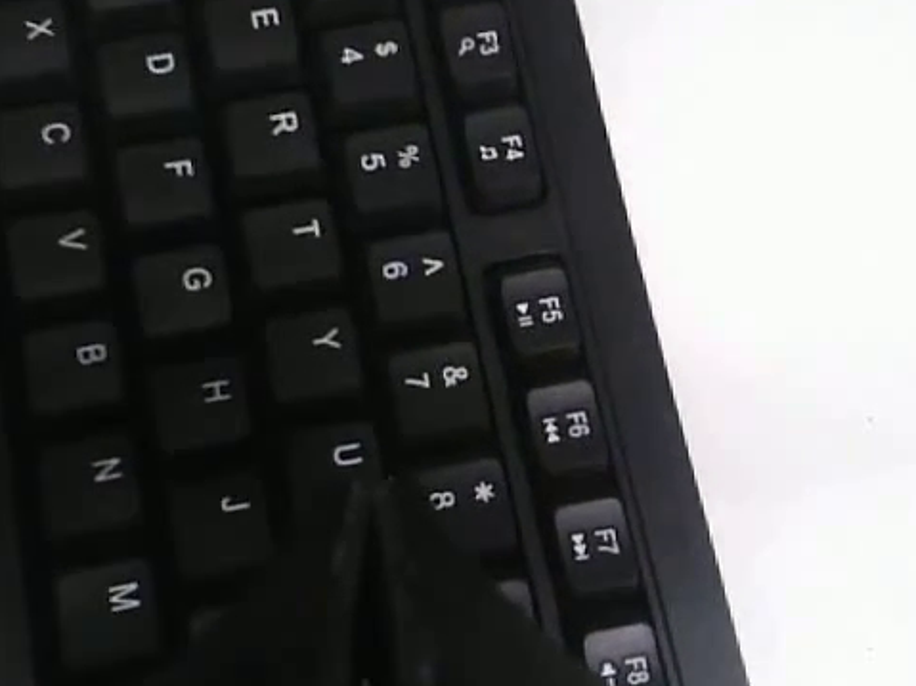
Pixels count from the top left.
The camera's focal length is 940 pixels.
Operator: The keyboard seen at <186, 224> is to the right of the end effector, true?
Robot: No.
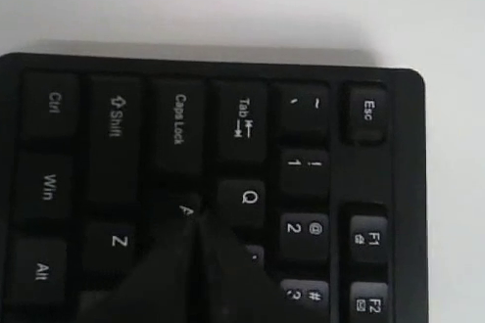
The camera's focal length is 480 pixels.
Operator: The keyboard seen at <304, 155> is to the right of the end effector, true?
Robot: Yes.
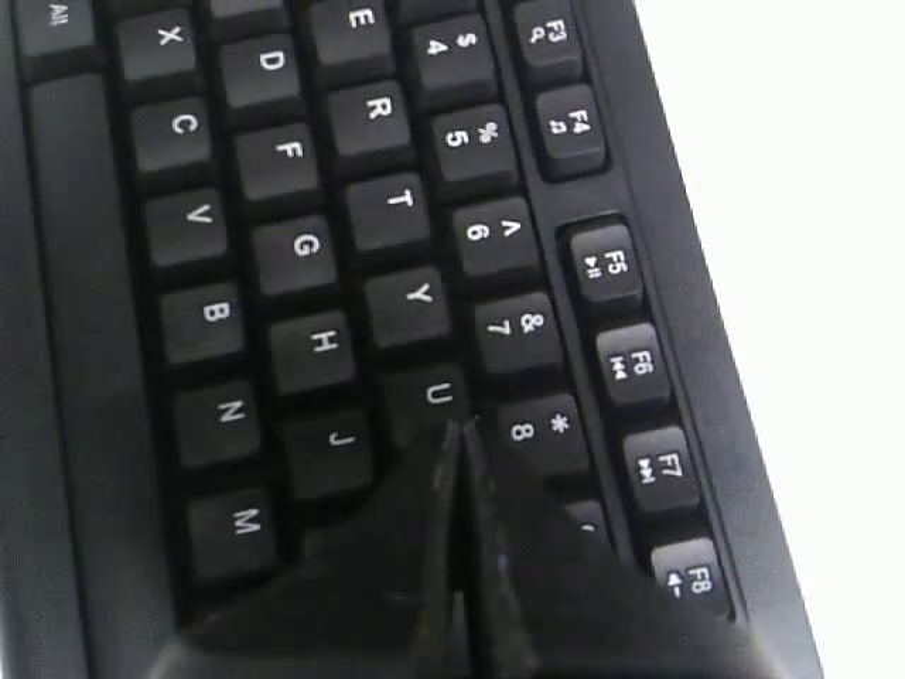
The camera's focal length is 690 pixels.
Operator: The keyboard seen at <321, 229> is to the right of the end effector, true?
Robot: No.
